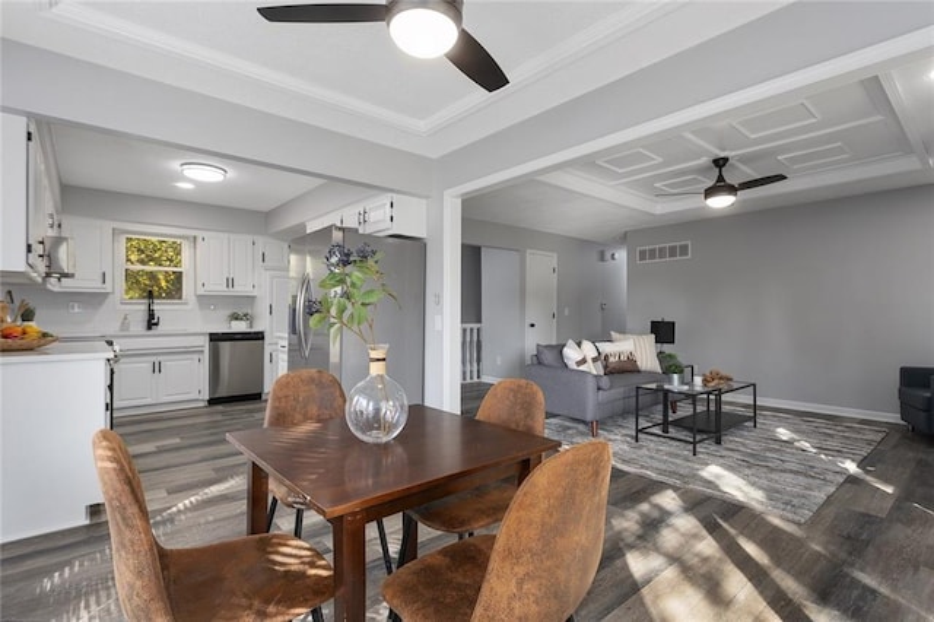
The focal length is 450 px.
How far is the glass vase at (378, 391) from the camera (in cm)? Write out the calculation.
Endpoints: (377, 344), (376, 443)
True span: about 33.4 cm
Apparent span = sqrt((377 - 376)^2 + (443 - 344)^2) = 99 px
Distance from the camera = focal length * true span / apparent span = 450 * 33.4 / 99 = 151.8 cm
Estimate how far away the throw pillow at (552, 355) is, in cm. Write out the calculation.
Endpoints: (535, 355), (562, 355)
True span: about 30.5 cm
Apparent span = 562 - 535 = 27 px
Distance from the camera = focal length * true span / apparent span = 450 * 30.5 / 27 = 508.3 cm
